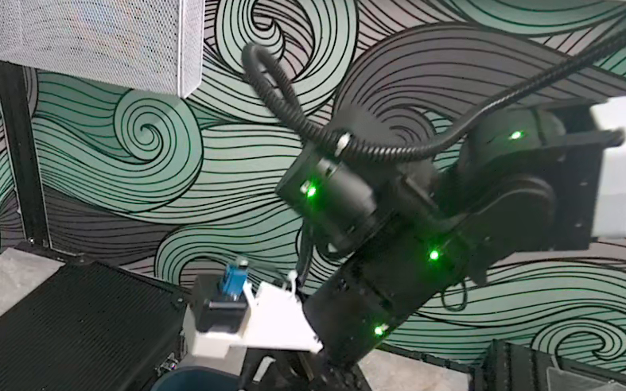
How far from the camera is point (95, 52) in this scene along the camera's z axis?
2.049ft

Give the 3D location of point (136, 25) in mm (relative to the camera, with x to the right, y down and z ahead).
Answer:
(-196, -173, 605)

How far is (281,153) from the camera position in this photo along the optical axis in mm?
737

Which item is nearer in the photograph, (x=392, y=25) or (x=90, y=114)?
(x=392, y=25)

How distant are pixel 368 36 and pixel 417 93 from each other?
8.1 cm

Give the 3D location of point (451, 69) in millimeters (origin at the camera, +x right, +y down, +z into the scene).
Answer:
(137, -117, 666)

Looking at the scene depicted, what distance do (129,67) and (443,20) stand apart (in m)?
0.336

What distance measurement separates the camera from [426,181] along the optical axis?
1.164ft

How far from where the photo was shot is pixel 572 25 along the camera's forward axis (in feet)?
2.082

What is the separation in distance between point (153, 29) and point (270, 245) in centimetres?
32.3

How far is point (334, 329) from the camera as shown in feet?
1.236

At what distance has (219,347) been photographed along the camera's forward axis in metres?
0.336

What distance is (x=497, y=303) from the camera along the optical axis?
0.763 m

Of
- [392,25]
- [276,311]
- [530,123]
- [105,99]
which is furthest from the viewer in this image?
[105,99]

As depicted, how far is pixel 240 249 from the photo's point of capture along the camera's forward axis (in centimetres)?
80.4

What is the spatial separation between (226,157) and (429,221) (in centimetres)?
44.7

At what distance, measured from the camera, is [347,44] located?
2.204 feet

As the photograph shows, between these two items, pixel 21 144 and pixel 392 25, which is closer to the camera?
pixel 392 25

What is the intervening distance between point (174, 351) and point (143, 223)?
0.272 m

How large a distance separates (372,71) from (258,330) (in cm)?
40.0

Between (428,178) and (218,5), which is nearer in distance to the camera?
(428,178)

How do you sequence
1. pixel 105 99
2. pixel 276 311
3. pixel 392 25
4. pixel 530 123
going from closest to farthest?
1. pixel 530 123
2. pixel 276 311
3. pixel 392 25
4. pixel 105 99

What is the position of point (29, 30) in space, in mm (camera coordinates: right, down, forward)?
(-337, -187, 629)
